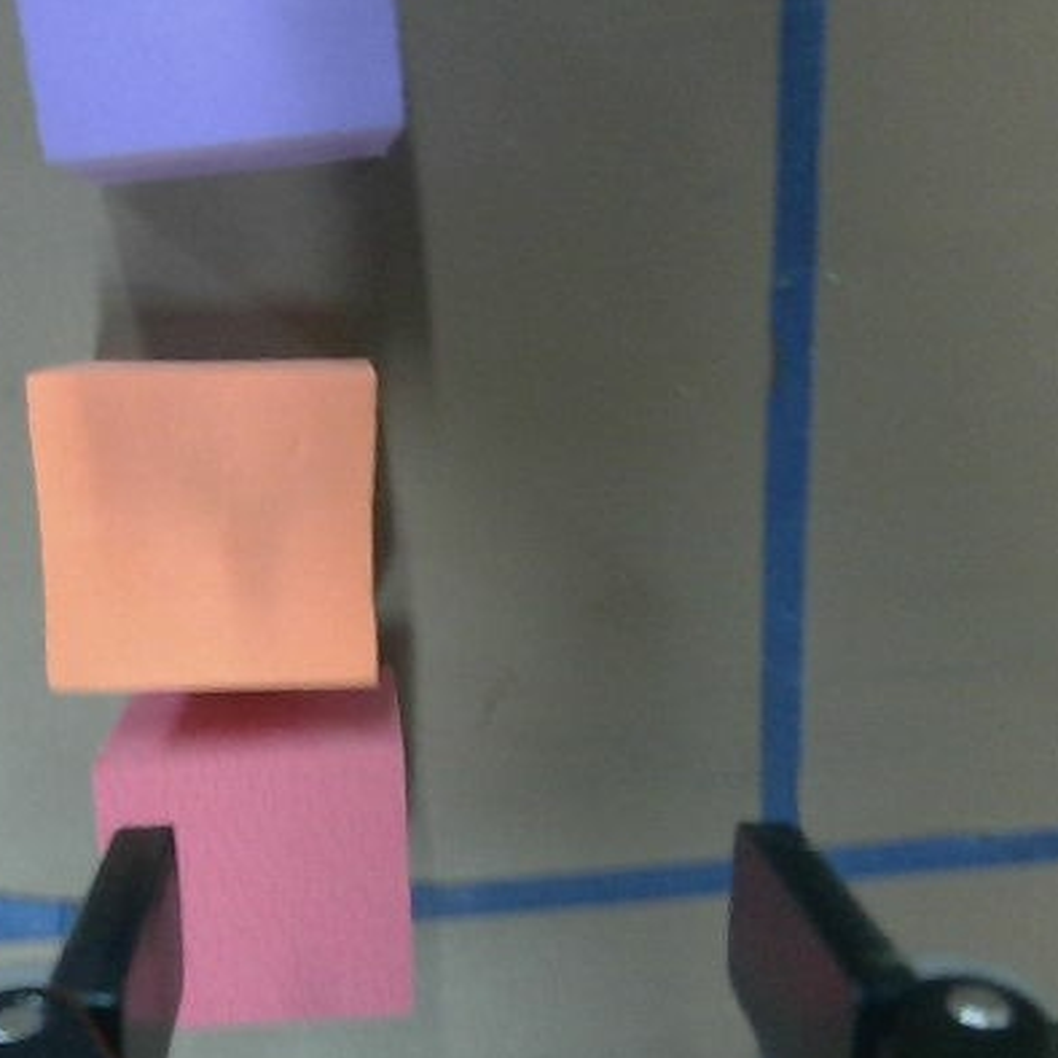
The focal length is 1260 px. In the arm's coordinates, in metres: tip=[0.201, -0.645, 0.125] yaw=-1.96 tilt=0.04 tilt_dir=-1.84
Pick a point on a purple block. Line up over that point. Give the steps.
Purple block: at (189, 52)
Going straight down, the gripper lands at: (410, 624)
Error right in the image ≈ -0.038 m
Error up in the image ≈ 0.111 m
Image right, in the arm's axes = (cos(yaw), sin(yaw)) = (cos(-1.96), sin(-1.96)) = (-0.379, -0.925)
Image up, in the arm's axes = (-sin(yaw), cos(yaw)) = (0.925, -0.379)
Move = error right × image right + error up × image up = -0.038 × (-0.379, -0.925) + 0.111 × (0.925, -0.379) = (0.117, -0.007) m
Target = tip + move = (0.201, -0.645) + (0.117, -0.007) = (0.318, -0.652) m
Length of the move = √(0.117² + (-0.007)²) = 0.117 m
Already lined up (within 0.02 m)? 0.117 ≥ 0.02, so no
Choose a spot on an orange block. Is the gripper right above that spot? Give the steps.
Orange block: at (200, 487)
Going straight down, the gripper lands at: (410, 624)
Error right in the image ≈ -0.039 m
Error up in the image ≈ 0.041 m
Image right, in the arm's axes = (cos(yaw), sin(yaw)) = (cos(-1.96), sin(-1.96)) = (-0.379, -0.925)
Image up, in the arm's axes = (-sin(yaw), cos(yaw)) = (0.925, -0.379)
Move = error right × image right + error up × image up = -0.039 × (-0.379, -0.925) + 0.041 × (0.925, -0.379) = (0.053, 0.021) m
Target = tip + move = (0.201, -0.645) + (0.053, 0.021) = (0.254, -0.624) m
Length of the move = √(0.053² + 0.021²) = 0.057 m
Lined up (within 0.02 m)? 0.057 ≥ 0.02, so no
